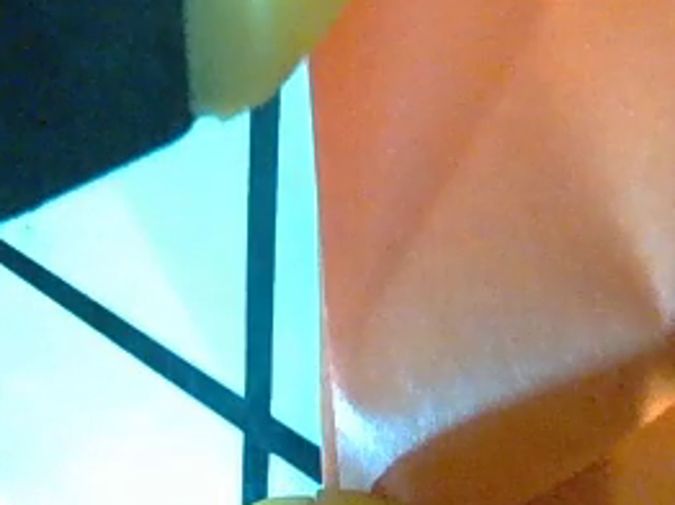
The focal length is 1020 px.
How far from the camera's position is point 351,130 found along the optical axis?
7.9 cm

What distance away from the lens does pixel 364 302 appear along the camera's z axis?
83 millimetres

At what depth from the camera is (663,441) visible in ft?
0.222

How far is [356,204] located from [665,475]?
3.0 centimetres

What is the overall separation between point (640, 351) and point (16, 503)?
11.8 cm

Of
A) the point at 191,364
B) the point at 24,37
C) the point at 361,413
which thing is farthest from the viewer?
the point at 191,364

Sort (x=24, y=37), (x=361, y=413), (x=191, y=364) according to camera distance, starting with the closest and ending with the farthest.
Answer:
(x=24, y=37), (x=361, y=413), (x=191, y=364)

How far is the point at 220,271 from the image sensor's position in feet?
0.336

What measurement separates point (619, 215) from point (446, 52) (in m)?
0.016

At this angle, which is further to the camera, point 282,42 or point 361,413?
point 361,413

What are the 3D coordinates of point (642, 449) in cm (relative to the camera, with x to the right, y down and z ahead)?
(2.0, 1.3, 6.9)

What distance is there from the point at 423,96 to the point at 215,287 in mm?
39

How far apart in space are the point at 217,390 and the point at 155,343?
11mm

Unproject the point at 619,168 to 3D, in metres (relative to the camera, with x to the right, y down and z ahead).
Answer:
(0.017, -0.005, 0.063)

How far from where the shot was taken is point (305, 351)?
0.314ft

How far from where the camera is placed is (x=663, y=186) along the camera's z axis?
0.061 m

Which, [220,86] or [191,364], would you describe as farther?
[191,364]

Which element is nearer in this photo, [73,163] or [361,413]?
[73,163]

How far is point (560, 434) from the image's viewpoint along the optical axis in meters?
0.072

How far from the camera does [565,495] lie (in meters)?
0.075

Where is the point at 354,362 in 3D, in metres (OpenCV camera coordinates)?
(0.001, 0.009, 0.086)

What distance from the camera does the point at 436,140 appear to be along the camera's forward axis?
0.240 feet

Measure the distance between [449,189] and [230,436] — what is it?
1.82 inches
